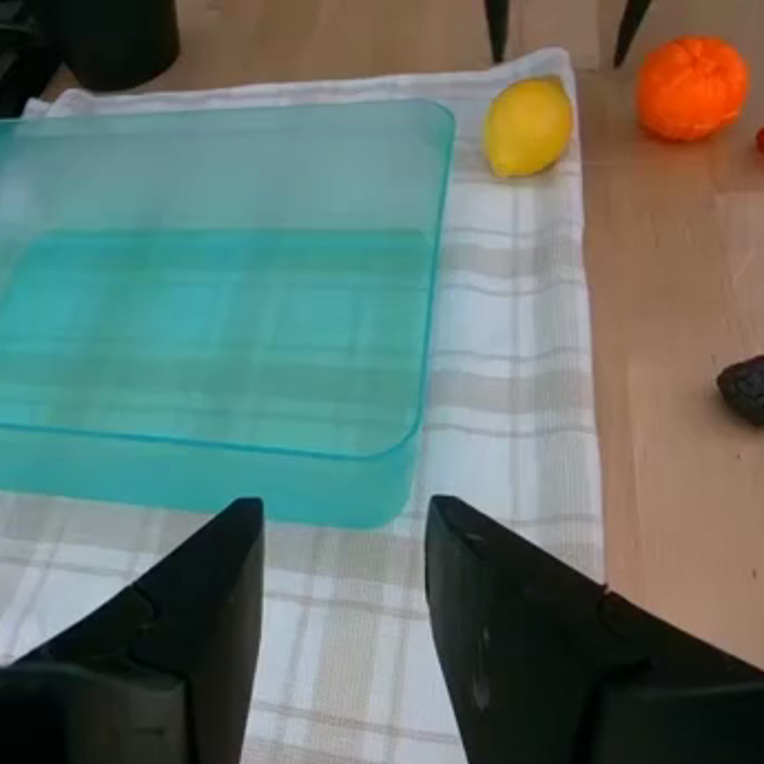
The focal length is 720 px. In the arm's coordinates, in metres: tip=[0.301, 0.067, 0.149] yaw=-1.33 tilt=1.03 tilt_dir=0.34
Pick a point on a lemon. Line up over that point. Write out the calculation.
Lemon: at (530, 109)
Going straight down, the gripper lands at: (402, 760)
Offset right in the image: about 0.095 m
Offset up in the image: about 0.276 m
Image right, in the arm's axes = (cos(yaw), sin(yaw)) = (cos(-1.33), sin(-1.33)) = (0.238, -0.971)
Image up, in the arm's axes = (-sin(yaw), cos(yaw)) = (0.971, 0.238)
Move = offset right * image right + offset up * image up = 0.095 * (0.238, -0.971) + 0.276 * (0.971, 0.238) = (0.291, -0.027) m
Goal = tip + move = (0.301, 0.067) + (0.291, -0.027) = (0.592, 0.040) m
Distance to move = sqrt(0.291^2 + (-0.027)^2) = 0.292 m
Lined up before moving (within 0.02 m)? 0.292 >= 0.02, so no
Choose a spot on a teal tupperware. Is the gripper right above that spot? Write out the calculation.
Teal tupperware: at (127, 324)
Going straight down, the gripper lands at: (402, 760)
Offset right in the image: about -0.115 m
Offset up in the image: about 0.203 m
Image right, in the arm's axes = (cos(yaw), sin(yaw)) = (cos(-1.33), sin(-1.33)) = (0.238, -0.971)
Image up, in the arm's axes = (-sin(yaw), cos(yaw)) = (0.971, 0.238)
Move = offset right * image right + offset up * image up = -0.115 * (0.238, -0.971) + 0.203 * (0.971, 0.238) = (0.170, 0.160) m
Goal = tip + move = (0.301, 0.067) + (0.170, 0.160) = (0.471, 0.227) m
Distance to move = sqrt(0.170^2 + 0.160^2) = 0.233 m
Lined up (within 0.02 m)? 0.233 >= 0.02, so no
